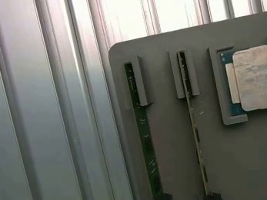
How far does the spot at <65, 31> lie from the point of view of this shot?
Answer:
About 0.244 meters.
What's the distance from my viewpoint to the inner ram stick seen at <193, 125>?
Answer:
About 0.208 meters.
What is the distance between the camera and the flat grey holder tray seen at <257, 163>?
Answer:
About 0.217 meters.
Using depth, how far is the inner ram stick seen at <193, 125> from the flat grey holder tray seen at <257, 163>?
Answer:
About 0.060 meters.
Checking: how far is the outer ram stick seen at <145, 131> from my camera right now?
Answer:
About 0.220 meters.
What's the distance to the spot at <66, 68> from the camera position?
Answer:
About 0.244 meters.
